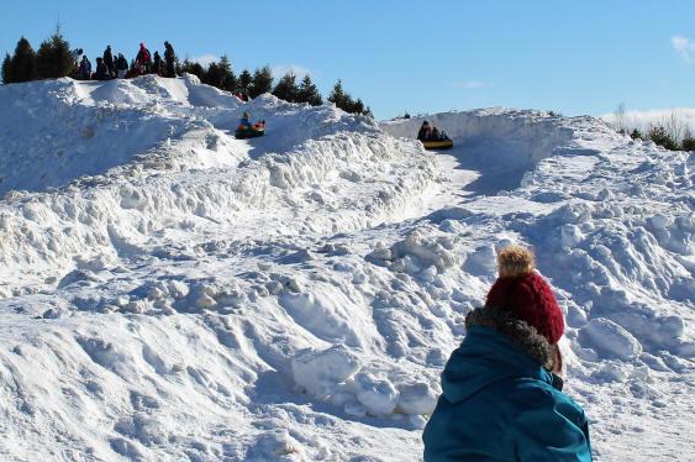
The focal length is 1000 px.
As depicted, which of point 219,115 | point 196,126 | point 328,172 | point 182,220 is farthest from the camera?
point 219,115

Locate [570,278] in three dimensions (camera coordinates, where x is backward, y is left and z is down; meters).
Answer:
(-11.58, -2.58, 0.55)

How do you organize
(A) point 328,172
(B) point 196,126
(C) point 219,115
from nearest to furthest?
(A) point 328,172, (B) point 196,126, (C) point 219,115

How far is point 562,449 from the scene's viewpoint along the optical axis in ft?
9.94

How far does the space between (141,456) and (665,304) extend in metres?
6.66

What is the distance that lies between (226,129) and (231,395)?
66.4ft

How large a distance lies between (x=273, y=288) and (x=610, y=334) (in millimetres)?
3512

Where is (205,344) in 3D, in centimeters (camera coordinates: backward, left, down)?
(-861, 121, 97)

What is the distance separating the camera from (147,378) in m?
7.86

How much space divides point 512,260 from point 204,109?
28284 millimetres

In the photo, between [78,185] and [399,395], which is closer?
[399,395]

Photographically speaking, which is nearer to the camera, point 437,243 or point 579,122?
point 437,243

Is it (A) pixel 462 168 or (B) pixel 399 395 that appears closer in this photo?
(B) pixel 399 395

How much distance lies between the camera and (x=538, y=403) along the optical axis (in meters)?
3.06

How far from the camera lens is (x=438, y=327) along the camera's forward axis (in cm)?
1002

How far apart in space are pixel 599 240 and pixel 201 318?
5560 millimetres

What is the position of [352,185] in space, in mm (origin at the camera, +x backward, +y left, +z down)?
(-20729, -102, -929)

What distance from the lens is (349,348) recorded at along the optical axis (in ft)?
29.8

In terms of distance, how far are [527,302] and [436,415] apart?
1.60 ft

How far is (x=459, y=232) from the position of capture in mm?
12638

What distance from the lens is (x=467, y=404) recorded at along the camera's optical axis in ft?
10.4

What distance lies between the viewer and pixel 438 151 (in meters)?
30.0

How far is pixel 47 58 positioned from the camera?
40.4 m
